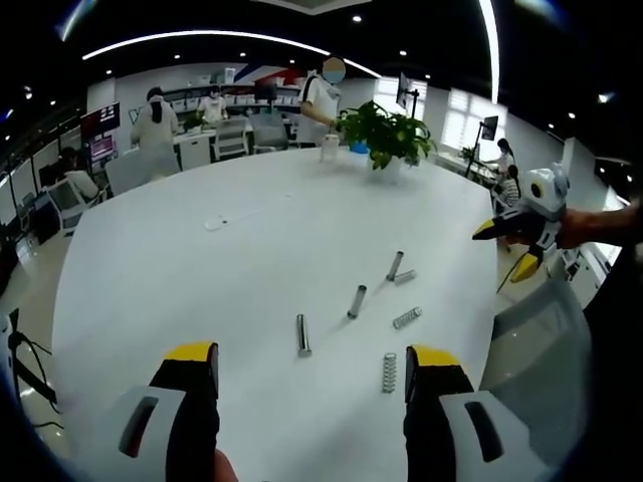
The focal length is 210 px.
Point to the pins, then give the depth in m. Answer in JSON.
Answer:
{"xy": [357, 299], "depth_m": 0.264}

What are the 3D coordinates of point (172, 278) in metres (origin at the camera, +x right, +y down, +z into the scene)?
(-0.250, 0.049, 0.306)

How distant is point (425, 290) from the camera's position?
339 millimetres

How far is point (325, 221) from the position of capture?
19.81 inches

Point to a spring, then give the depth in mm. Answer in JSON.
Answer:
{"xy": [389, 371], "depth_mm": 222}

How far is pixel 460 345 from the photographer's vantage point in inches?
9.70

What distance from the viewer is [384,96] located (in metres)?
4.565

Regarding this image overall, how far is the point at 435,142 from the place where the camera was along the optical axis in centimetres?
440.0

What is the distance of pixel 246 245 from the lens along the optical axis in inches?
15.74

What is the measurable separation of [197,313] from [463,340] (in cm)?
40.5

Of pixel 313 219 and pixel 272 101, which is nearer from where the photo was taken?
pixel 313 219

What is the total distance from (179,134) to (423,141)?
13.722ft

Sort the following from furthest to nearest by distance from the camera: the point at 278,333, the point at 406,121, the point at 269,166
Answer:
the point at 269,166 > the point at 406,121 > the point at 278,333

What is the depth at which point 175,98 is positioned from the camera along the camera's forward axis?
3.352 m

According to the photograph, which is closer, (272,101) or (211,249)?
(211,249)

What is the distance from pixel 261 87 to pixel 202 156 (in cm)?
204.8

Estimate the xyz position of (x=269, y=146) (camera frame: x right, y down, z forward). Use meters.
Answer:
(-0.477, -1.067, 1.958)

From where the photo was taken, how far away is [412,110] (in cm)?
173.7

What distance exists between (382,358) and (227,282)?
25.5cm
